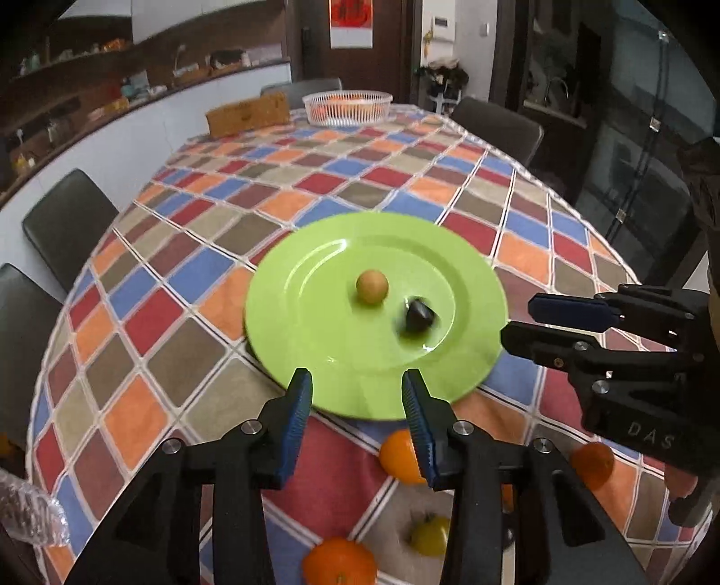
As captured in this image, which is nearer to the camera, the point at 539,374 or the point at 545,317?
the point at 545,317

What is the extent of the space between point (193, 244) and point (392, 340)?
277mm

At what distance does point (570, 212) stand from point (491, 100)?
5.163ft

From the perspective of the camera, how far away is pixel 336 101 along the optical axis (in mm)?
566

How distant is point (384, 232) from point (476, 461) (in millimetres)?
252

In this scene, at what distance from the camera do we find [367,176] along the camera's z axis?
403mm

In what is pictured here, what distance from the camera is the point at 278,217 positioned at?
0.332m

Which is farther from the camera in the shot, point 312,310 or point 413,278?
point 413,278

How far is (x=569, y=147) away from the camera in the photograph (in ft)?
5.172

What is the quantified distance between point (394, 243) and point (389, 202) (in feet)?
0.336

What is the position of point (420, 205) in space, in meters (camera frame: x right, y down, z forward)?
(0.085, -0.134, 0.347)

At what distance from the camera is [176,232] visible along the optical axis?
0.329 meters

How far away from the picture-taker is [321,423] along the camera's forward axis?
0.174m

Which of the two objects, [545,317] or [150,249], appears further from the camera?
[150,249]

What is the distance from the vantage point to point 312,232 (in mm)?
276

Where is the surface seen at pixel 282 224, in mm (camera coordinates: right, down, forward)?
(-90, -99, 320)

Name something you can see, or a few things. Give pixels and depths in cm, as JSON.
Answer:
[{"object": "white basket", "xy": [346, 105], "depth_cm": 60.1}, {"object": "green fruit", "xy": [429, 535], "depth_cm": 10.8}, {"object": "green plate", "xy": [314, 324], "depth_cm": 22.0}, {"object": "wooden box", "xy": [247, 116], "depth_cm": 63.3}, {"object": "tan round fruit", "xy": [372, 286], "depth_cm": 22.0}, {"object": "dark purple fruit", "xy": [419, 315], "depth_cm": 20.2}]

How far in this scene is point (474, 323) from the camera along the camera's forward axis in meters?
0.208
